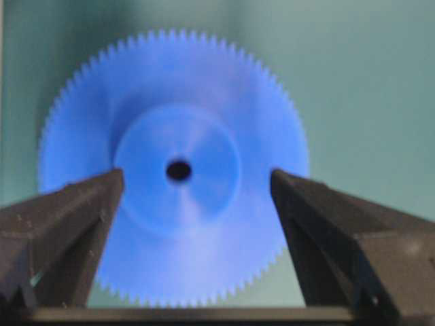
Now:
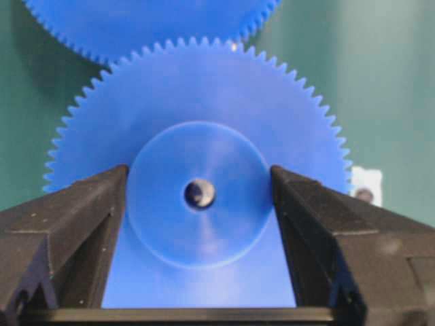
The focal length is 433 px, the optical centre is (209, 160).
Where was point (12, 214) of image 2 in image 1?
on the gripper
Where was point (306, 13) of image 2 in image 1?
out of view
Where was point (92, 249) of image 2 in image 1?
on the gripper
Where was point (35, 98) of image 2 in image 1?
out of view
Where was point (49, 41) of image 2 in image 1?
out of view
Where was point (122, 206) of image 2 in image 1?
moved
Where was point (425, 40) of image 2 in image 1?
out of view
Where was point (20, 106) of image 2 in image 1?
out of view
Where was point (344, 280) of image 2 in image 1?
on the gripper
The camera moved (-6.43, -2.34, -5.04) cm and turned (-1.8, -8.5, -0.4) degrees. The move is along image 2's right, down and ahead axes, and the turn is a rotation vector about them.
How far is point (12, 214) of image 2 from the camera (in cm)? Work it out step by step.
Same point in image 1: it moves with the camera, so can't triangulate
Depth ≈ 10.9 cm
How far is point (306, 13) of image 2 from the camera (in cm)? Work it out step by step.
Same point in image 1: out of view, so can't triangulate
Depth ≈ 26.2 cm
